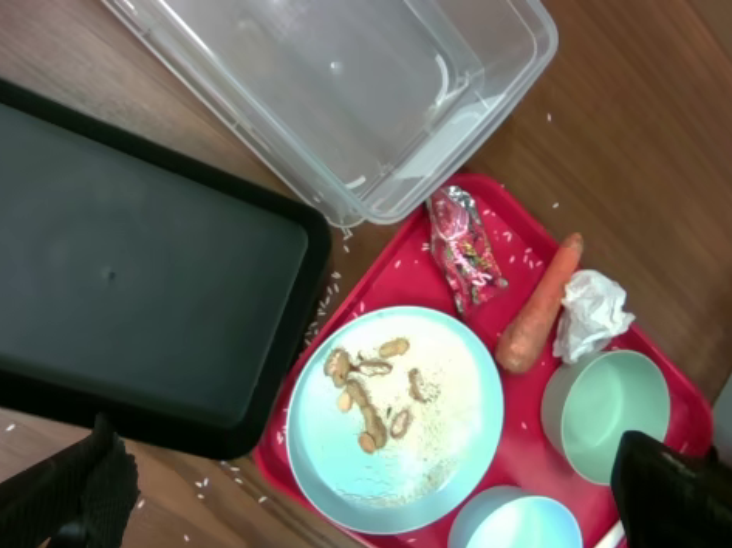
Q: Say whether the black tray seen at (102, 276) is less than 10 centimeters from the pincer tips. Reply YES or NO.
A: NO.
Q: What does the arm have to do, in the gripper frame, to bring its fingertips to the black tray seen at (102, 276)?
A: Left 18.7 centimeters, down 7.7 centimeters, forward 23.9 centimeters.
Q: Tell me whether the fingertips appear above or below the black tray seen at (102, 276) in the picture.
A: Below.
